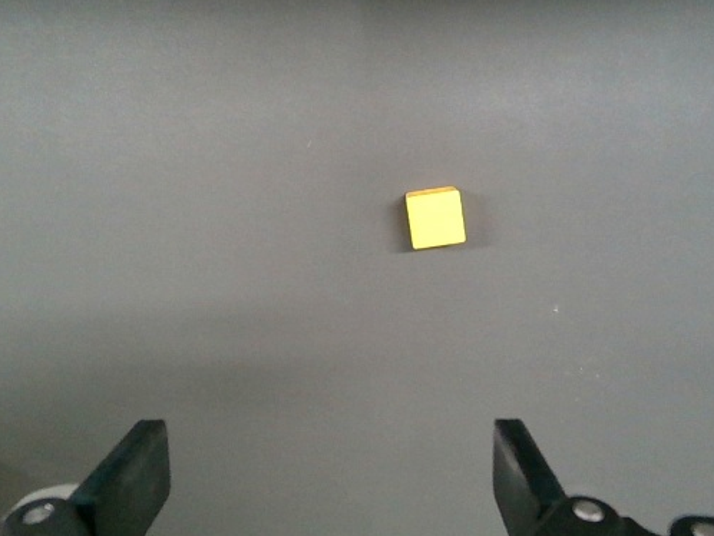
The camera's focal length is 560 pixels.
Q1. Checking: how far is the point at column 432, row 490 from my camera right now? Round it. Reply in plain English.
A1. Looks like 64 centimeters.

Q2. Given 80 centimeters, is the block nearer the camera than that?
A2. yes

